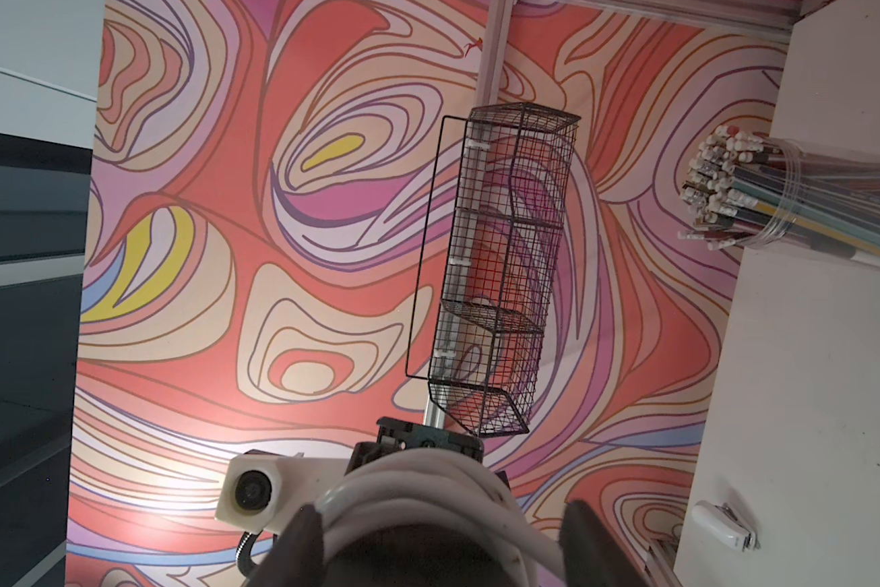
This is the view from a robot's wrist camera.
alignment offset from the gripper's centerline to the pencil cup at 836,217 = 29.5 cm to the right and 3.1 cm down
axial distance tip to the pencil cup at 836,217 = 26.0 cm
